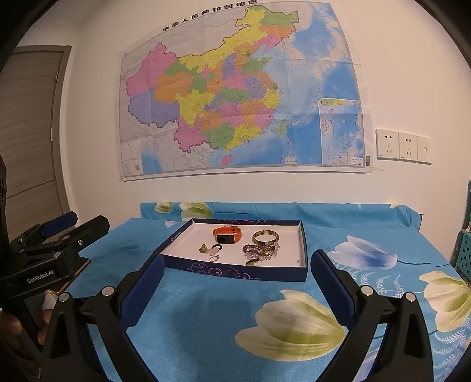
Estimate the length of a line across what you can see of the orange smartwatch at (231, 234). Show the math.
Physical size ≈ 6.6 cm
Edges: (213, 234), (241, 234)
Size in pixels = 241 − 213 = 28 px
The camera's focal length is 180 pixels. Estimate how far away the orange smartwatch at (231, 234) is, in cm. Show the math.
Depth = focal length × physical size ÷ size in pixels = 180 × 6.6 ÷ 28 = 42.4 cm
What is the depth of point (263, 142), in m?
0.486
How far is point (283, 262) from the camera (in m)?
0.323
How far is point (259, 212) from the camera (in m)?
0.522
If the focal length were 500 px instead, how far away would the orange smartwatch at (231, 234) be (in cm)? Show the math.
Depth = focal length × physical size ÷ size in pixels = 500 × 6.6 ÷ 28 = 117.9 cm
